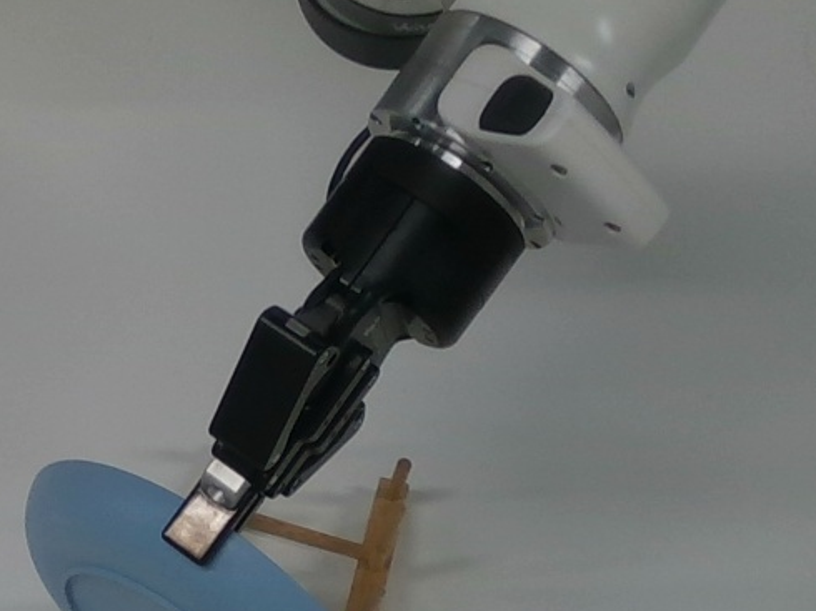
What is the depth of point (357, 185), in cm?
56.7
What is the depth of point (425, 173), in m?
0.554
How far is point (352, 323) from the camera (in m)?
0.548
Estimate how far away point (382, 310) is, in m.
0.568
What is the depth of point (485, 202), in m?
0.571
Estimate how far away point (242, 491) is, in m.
0.575
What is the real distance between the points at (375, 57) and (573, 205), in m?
0.185
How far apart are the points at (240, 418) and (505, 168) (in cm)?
13.5
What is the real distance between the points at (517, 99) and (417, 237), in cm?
6.0
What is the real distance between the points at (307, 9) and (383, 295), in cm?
20.9
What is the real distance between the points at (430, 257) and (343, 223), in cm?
3.6
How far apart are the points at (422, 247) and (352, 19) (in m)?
0.161
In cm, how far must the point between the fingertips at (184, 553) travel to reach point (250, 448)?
5.6
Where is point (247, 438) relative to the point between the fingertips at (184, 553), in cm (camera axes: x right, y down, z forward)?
2.4, -4.4, -3.1
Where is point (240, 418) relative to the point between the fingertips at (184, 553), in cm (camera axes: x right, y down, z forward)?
2.2, -5.1, -2.7
